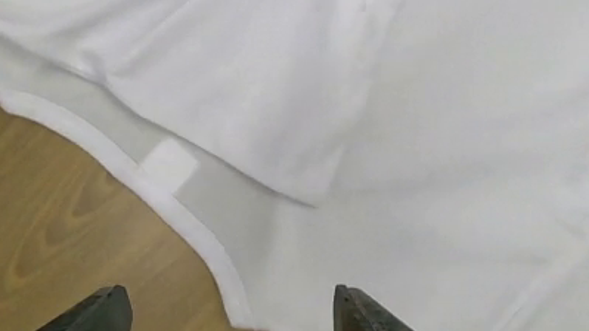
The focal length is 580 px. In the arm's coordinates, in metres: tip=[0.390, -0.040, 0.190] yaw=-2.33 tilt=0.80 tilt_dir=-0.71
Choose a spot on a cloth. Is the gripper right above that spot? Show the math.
Cloth: at (521, 198)
Where the gripper would land: (259, 233)
Error right in the picture: about 0.145 m
Error up in the picture: about 0.018 m
Picture right, in the arm's axes = (cos(yaw), sin(yaw)) = (cos(-2.33), sin(-2.33)) = (-0.688, -0.725)
Picture up, in the arm's axes = (-sin(yaw), cos(yaw)) = (0.725, -0.688)
Move = error right * picture right + error up * picture up = 0.145 * (-0.688, -0.725) + 0.018 * (0.725, -0.688) = (-0.087, -0.118) m
Target = tip + move = (0.390, -0.040) + (-0.087, -0.118) = (0.303, -0.158) m
Length of the move = sqrt((-0.087)^2 + (-0.118)^2) = 0.147 m
Lined up (within 0.02 m)? 0.147 >= 0.02, so no
